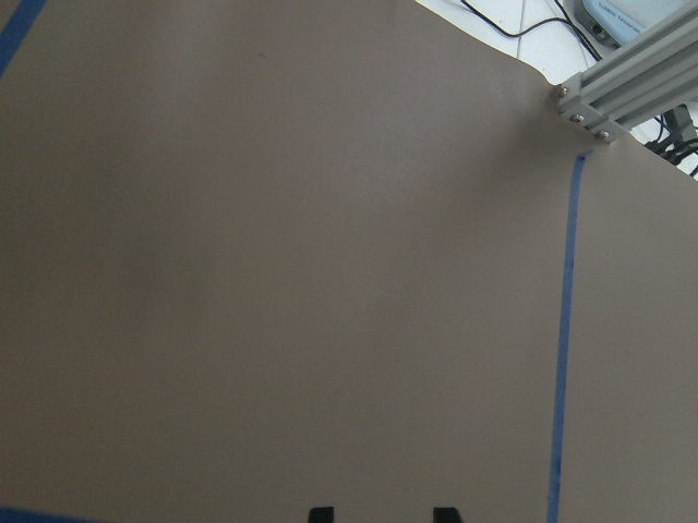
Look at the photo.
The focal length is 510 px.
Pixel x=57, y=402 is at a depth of 8.8 inches.
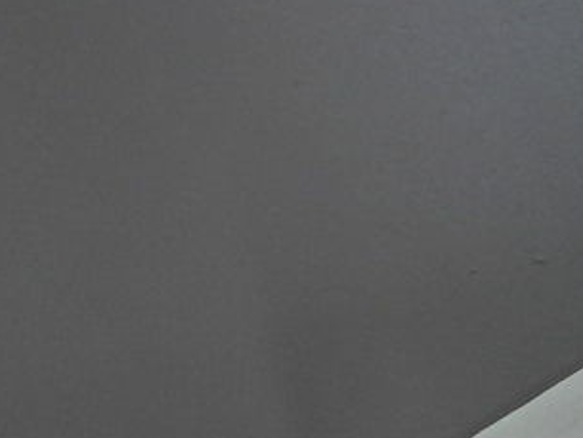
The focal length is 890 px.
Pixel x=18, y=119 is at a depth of 11.0 inches.
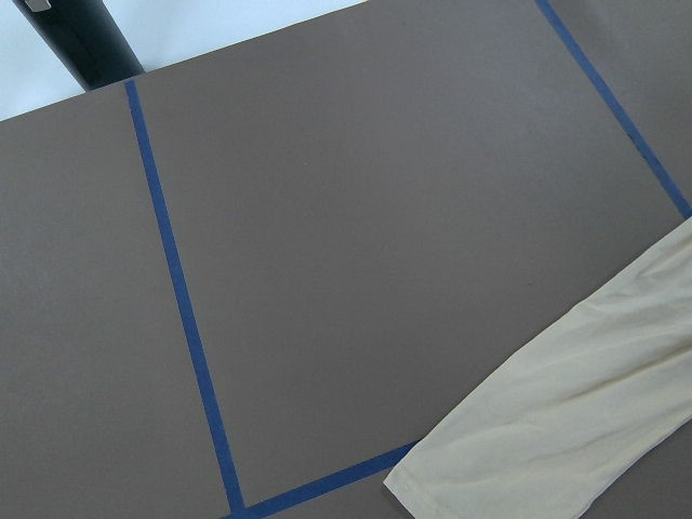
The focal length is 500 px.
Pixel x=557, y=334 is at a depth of 14.6 inches.
